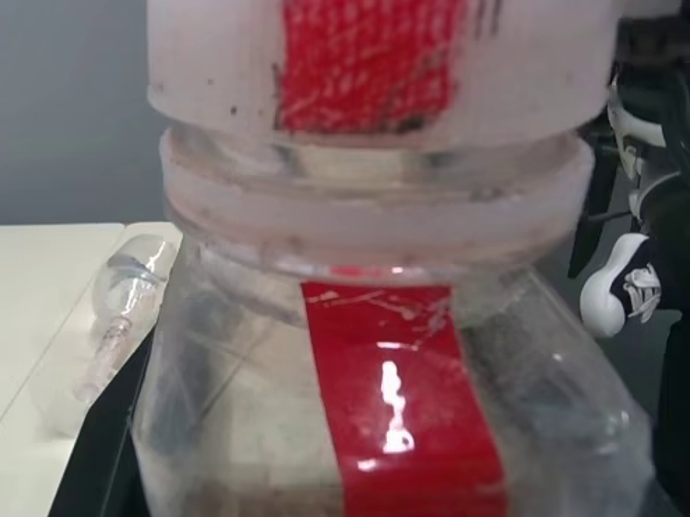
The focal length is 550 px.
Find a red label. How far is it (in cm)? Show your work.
Location: (376, 3)
Endpoints: (284, 19), (460, 20)
Apparent span = sqrt((460 - 284)^2 + (20 - 19)^2) = 176 px
Real span ≈ 2.1 cm
Distance from the camera = focal length * real span / apparent span = 550 * 2.1 / 176 = 6.6 cm
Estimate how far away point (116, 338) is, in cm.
43.7
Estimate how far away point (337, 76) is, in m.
0.068
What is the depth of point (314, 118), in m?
0.071
